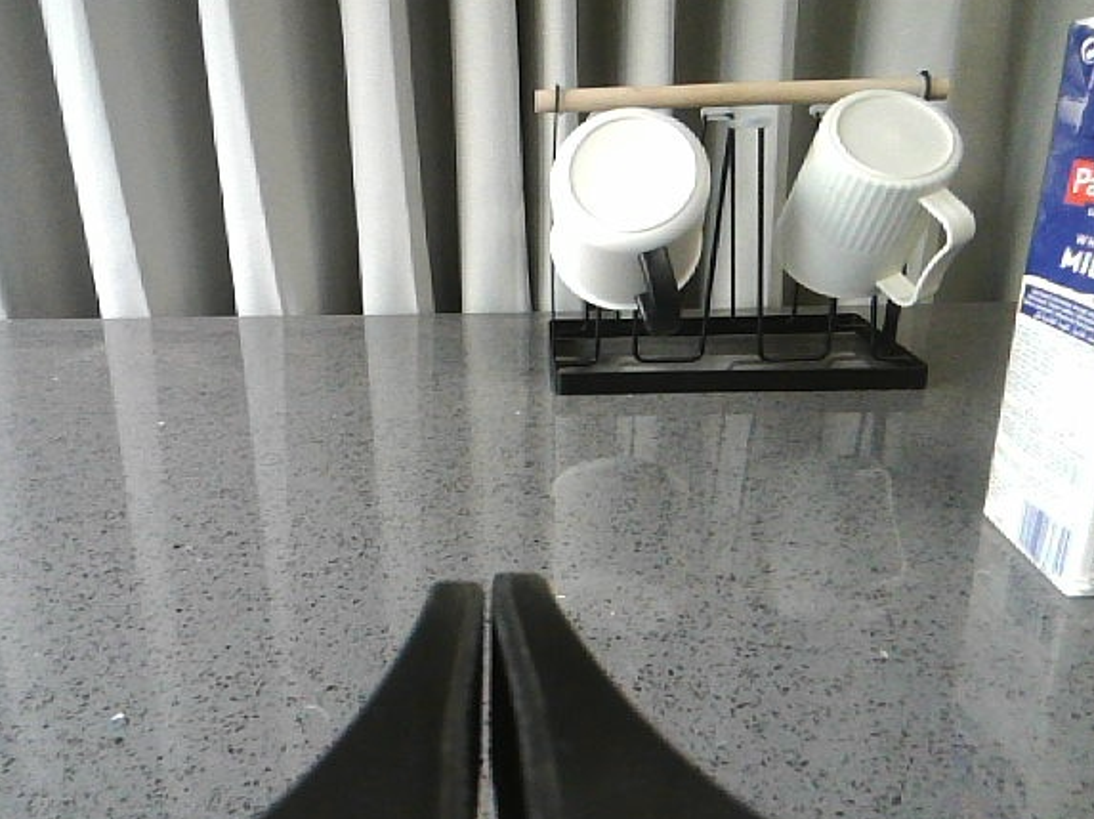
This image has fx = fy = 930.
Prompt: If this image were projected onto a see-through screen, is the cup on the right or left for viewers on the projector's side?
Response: Right

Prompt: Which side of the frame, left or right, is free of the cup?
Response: Left

